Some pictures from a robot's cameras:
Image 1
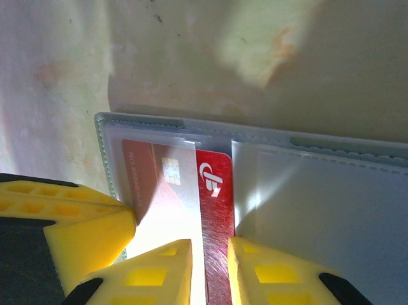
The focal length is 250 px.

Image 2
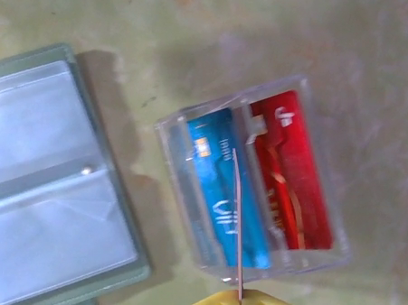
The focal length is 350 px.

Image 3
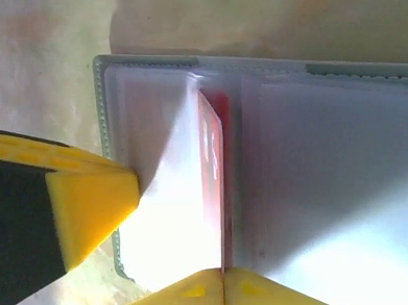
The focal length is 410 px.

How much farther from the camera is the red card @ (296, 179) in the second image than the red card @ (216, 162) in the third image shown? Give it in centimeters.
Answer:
6.0 cm
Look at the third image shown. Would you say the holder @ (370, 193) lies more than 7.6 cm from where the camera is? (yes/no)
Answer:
yes
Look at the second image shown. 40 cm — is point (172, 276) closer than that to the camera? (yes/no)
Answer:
yes
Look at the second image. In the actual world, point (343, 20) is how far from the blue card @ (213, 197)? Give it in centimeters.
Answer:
~15.3 cm
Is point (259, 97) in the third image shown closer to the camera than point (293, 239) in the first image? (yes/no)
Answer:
no
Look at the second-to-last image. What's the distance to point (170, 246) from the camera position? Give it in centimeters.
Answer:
~23.8 cm
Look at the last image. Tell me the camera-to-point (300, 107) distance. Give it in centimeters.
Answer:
~10.6 cm
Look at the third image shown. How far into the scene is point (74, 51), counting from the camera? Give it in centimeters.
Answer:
~19.3 cm
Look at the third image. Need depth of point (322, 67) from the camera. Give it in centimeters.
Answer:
~10.6 cm
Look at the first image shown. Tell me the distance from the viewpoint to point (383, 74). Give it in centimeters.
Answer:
~5.6 cm
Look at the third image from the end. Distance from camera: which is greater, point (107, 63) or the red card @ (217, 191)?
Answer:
point (107, 63)
